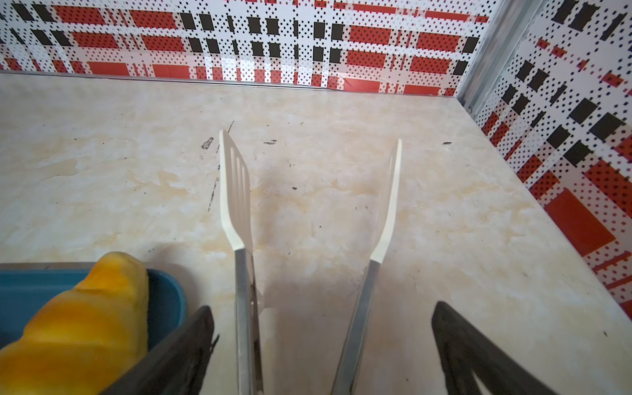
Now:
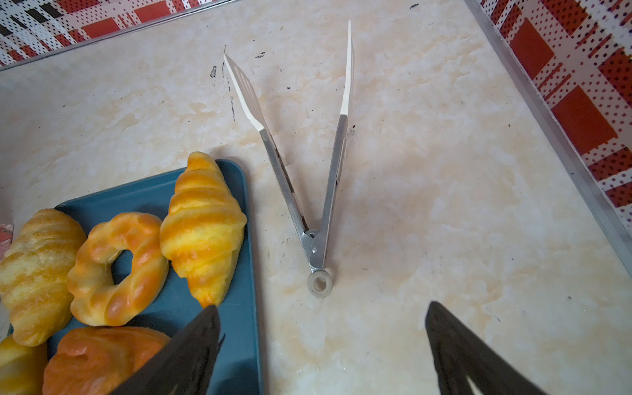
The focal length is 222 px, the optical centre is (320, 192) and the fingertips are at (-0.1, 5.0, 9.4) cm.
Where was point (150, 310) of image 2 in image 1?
out of view
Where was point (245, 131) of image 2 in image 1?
[218, 230]
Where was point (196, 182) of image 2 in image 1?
[72, 329]
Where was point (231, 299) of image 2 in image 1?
out of view
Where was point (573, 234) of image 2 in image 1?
out of view
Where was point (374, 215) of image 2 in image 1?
out of view
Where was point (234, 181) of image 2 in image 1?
[163, 317]
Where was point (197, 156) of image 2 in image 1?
[113, 262]
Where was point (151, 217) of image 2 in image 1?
out of view
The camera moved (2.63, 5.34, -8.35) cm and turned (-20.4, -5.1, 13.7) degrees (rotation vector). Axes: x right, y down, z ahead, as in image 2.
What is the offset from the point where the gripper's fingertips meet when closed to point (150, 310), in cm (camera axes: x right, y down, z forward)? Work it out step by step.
In image 1: out of view, so can't triangulate
Estimated depth ≈ 22.2 cm
Right of the camera ≈ -17.1 cm
Down from the camera ≈ 11.1 cm
Offset = (right, down, depth) − fingertips = (-17.1, 11.1, 22.2) − (-0.1, 5.0, 9.4) = (-17.0, 6.1, 12.8) cm
Between the fingers? no
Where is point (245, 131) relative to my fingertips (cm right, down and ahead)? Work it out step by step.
In image 1: (218, 230)
Lens distortion: small, but non-square pixels can throw off triangulation
Estimated depth ≈ 28.9 cm
Right of the camera ≈ -9.7 cm
Down from the camera ≈ -7.5 cm
Offset = (right, down, depth) − fingertips = (-9.7, -7.5, 28.9) − (-0.1, 5.0, 9.4) = (-9.6, -12.5, 19.5) cm
Between the fingers? no
